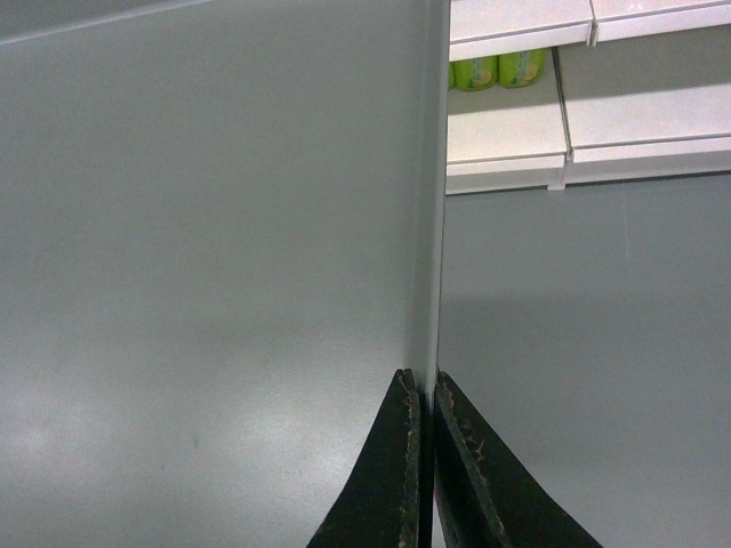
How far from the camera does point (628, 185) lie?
1.009m

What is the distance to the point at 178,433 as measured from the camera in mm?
116

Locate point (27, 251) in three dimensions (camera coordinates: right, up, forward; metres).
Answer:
(-0.121, 0.011, 0.158)

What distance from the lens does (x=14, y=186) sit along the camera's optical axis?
17.5cm

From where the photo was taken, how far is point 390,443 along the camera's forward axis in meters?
0.074

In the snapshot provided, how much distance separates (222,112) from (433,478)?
0.440 feet

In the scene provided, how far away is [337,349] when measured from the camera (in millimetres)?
113

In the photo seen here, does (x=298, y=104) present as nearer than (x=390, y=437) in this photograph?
No

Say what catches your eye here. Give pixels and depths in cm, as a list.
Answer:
- tray (207, 228): 13.9 cm

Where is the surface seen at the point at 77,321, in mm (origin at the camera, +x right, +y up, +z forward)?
(-90, -12, 138)

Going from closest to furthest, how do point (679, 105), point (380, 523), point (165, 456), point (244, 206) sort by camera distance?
point (380, 523), point (165, 456), point (244, 206), point (679, 105)

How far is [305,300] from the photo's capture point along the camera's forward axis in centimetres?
12.1

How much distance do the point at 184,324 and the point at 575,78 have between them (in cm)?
111.2

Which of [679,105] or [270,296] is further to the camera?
[679,105]

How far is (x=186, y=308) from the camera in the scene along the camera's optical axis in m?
0.129

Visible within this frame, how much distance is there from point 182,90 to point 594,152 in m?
0.954

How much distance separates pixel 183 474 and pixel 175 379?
24 millimetres

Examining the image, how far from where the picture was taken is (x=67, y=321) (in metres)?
0.139
